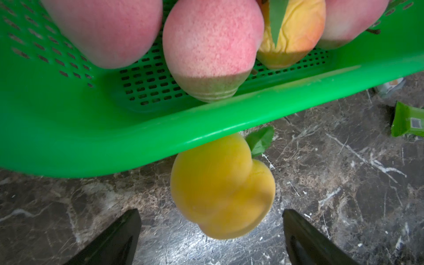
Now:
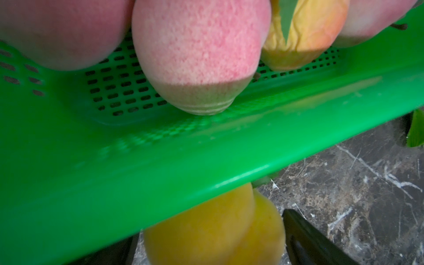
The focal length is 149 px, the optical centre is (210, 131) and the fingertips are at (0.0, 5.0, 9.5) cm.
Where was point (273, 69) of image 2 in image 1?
[268, 67]
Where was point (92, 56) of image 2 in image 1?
[132, 57]
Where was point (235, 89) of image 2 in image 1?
[237, 80]
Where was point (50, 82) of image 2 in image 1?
[97, 78]
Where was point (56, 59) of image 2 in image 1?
[109, 59]
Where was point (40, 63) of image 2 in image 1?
[95, 62]
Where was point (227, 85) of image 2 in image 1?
[232, 77]
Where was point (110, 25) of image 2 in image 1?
[147, 35]
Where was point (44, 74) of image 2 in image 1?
[94, 71]
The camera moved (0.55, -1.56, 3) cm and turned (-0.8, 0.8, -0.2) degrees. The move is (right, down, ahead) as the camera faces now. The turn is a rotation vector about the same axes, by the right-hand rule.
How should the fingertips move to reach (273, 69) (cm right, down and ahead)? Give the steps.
Same point in image 1: (268, 67)
Lens distortion: small
Without the rotation = (268, 67) rotated by (0.8, -0.8, 0.2) degrees = (266, 65)
Shift in x = 266 − 273 = -7 px, too small to triangulate
Depth ≈ 13.6 cm
Right of the camera ≈ 5.8 cm
Down from the camera ≈ -5.4 cm
Offset = (right, down, depth) − fingertips = (5.8, -5.4, 13.6) − (0.0, 5.0, 9.5) = (5.8, -10.4, 4.1) cm
Between the fingers? no
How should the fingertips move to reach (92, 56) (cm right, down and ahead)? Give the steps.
Same point in image 1: (132, 57)
Lens distortion: small
Without the rotation = (132, 57) rotated by (0.8, -0.8, 0.2) degrees = (129, 54)
Shift in x = 129 − 92 = 37 px
Pixels from centre = 129 − 210 = -81 px
Depth = (focal length × move right − pixels from centre × move ahead) / shift = (149 × 0.55 − (-81) × 3) / 37 = (81.95 − (-243)) / 37 = 324.95 / 37 = 8.8 cm
Right of the camera ≈ -7.0 cm
Down from the camera ≈ -4.2 cm
Offset = (right, down, depth) − fingertips = (-7.0, -4.2, 8.8) − (0.0, 5.0, 9.5) = (-7.0, -9.2, -0.7) cm
Between the fingers? no
